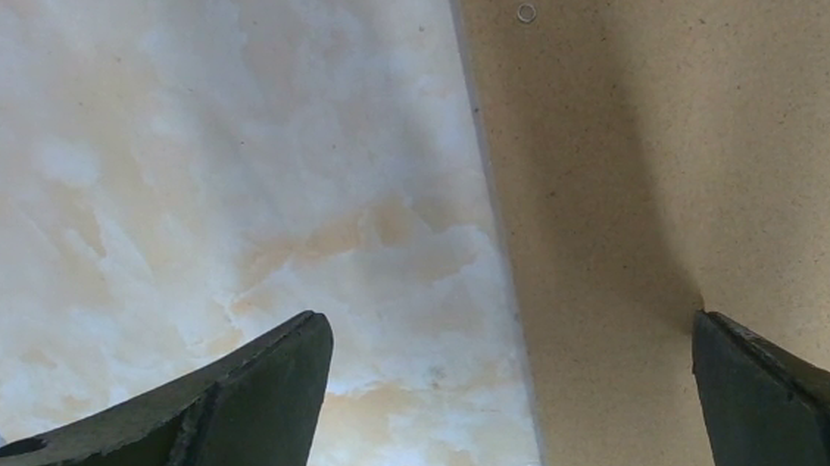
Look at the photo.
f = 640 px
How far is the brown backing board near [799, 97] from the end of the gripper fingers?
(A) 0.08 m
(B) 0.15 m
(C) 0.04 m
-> (A) 0.08 m
